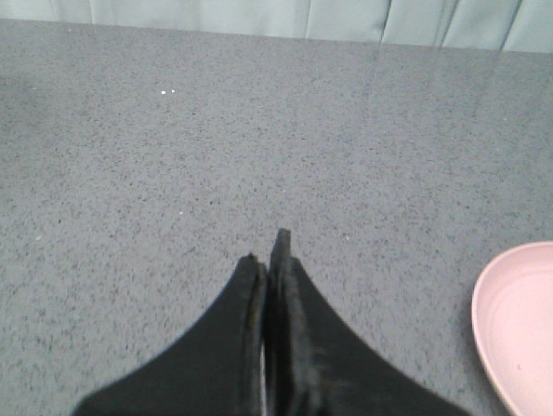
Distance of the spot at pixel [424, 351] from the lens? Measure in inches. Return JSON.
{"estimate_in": 12.7}
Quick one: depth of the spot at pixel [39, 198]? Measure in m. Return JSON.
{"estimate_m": 0.403}
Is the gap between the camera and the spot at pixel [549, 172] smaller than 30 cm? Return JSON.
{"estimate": false}
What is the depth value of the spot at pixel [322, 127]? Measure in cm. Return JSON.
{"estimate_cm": 51.5}
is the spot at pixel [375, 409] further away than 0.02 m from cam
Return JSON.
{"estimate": true}
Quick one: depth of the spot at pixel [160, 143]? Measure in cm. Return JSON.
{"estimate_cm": 47.2}
